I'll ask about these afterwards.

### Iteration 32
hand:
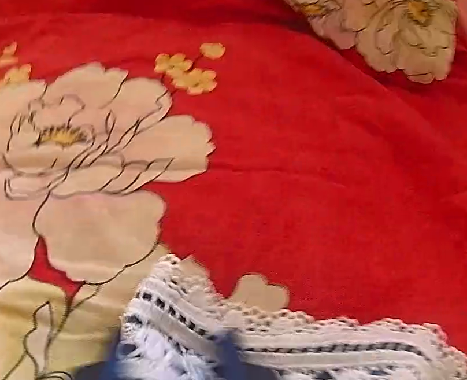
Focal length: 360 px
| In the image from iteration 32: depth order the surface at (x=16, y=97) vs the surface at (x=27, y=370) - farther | the surface at (x=16, y=97) |

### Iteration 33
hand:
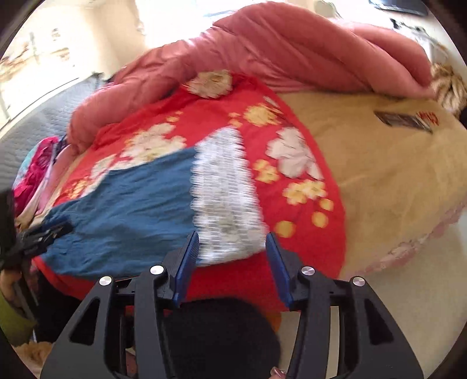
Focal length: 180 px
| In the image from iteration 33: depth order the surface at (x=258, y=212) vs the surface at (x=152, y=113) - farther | the surface at (x=152, y=113) |
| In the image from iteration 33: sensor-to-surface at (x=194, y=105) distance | 51.6 centimeters |

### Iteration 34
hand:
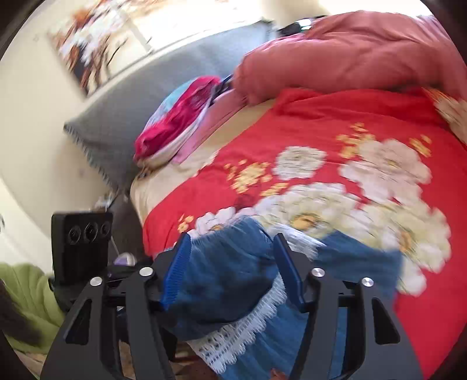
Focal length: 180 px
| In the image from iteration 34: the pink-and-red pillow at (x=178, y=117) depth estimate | 78.4 centimeters |
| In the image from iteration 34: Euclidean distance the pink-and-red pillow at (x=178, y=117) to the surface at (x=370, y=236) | 85.8 centimeters |

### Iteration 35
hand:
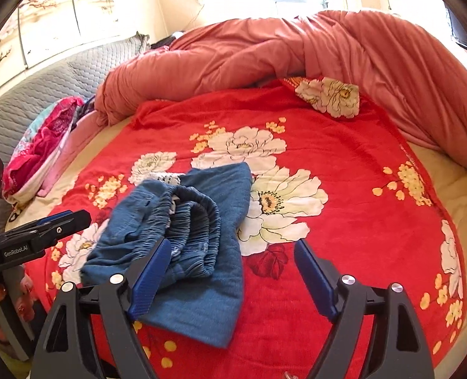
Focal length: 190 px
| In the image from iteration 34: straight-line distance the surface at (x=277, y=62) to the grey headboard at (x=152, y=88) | 82.3 centimeters |
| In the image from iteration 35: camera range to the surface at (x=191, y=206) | 19.0 centimeters |
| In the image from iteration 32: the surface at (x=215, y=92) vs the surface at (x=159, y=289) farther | the surface at (x=215, y=92) |
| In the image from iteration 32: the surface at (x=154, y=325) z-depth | 10.9 centimeters |
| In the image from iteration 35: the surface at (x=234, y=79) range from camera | 48.0 centimeters |
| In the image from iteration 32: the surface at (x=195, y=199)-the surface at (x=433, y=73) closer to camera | the surface at (x=195, y=199) |
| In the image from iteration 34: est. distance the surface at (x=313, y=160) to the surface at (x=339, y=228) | 16.9 centimeters |
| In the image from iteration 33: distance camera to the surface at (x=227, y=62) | 49.6 centimeters |
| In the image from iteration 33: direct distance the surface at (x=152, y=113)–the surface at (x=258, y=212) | 60.9 centimeters |
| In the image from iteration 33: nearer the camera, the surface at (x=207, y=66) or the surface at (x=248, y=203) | the surface at (x=248, y=203) |
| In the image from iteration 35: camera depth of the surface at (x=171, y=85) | 53.5 centimeters |
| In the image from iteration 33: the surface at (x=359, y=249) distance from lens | 15.7 centimeters |
